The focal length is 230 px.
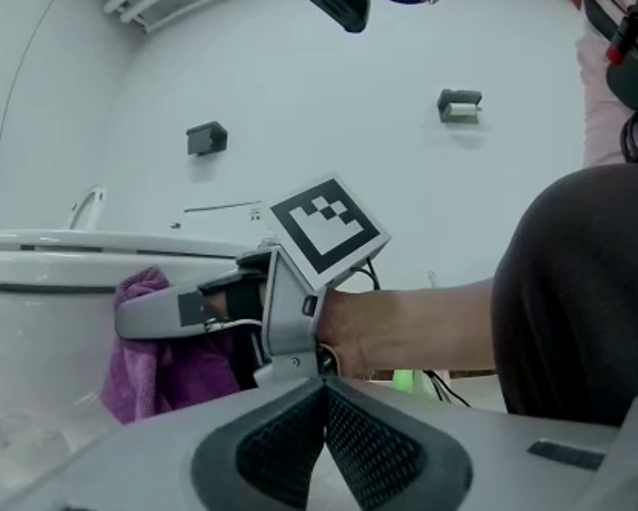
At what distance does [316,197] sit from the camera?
14.3cm

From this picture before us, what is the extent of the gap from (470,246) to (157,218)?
1471 millimetres

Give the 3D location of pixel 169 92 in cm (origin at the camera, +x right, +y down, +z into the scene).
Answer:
(-95.5, -104.9, 116.2)

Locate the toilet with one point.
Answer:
(46,312)

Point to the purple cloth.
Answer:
(163, 365)

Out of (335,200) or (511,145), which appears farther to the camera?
(511,145)

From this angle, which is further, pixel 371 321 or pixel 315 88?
pixel 315 88

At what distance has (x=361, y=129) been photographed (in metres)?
0.89

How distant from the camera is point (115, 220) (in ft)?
3.82

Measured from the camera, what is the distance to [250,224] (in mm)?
595

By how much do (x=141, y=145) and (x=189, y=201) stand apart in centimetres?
64.4

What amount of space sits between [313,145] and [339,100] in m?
0.25

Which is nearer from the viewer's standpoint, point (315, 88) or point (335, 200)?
point (335, 200)

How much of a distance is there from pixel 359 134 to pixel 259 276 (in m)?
0.94

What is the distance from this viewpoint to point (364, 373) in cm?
15.4

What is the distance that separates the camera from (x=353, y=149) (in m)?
0.89

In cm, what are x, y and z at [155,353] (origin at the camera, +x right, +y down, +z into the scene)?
(-10.3, 6.1, 12.1)

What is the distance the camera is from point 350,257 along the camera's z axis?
13.0 cm

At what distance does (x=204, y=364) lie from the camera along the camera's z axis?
5.32 inches
